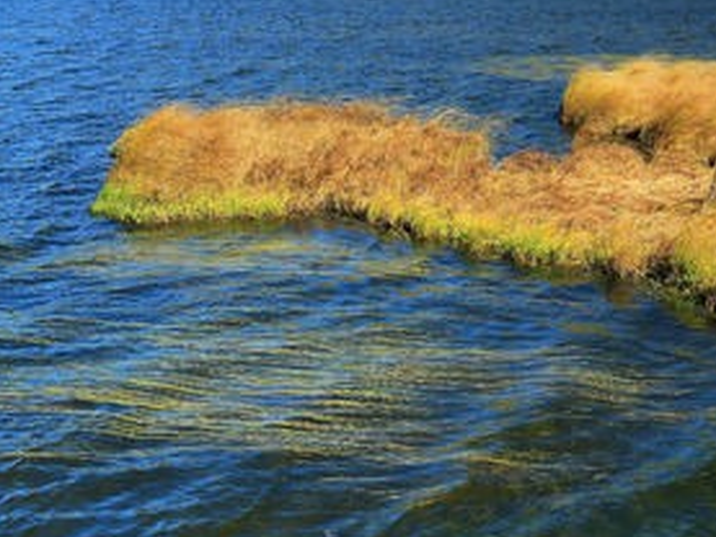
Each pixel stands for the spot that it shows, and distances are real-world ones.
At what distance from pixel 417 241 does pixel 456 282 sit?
3.01m

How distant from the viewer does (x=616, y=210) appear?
78.3ft

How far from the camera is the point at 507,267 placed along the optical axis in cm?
2265

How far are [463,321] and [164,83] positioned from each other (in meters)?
27.4

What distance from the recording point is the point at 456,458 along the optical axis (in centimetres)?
1370

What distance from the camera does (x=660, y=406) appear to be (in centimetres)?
1567

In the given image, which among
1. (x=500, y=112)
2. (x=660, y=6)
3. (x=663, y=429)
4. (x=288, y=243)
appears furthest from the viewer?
(x=660, y=6)

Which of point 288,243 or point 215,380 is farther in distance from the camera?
point 288,243

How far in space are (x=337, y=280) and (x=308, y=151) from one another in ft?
23.1

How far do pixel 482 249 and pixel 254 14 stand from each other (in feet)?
163

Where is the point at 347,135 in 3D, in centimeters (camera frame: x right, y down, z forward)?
(-26, -295, 2848)

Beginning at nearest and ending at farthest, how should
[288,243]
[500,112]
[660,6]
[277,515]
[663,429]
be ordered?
[277,515] → [663,429] → [288,243] → [500,112] → [660,6]

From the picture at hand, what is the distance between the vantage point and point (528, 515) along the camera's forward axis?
12.5 m

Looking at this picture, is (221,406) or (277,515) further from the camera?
(221,406)

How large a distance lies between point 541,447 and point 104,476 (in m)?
4.92

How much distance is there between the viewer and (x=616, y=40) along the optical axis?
5758 centimetres

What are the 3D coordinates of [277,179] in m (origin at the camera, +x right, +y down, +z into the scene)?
(-1.76, -1.91, 27.30)

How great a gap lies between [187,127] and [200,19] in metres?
40.7

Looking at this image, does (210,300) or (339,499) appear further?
(210,300)

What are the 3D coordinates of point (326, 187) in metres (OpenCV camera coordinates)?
(-0.68, -1.70, 26.84)

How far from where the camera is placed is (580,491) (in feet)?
42.9

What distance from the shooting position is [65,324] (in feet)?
61.7

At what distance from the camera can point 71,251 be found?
23423 millimetres
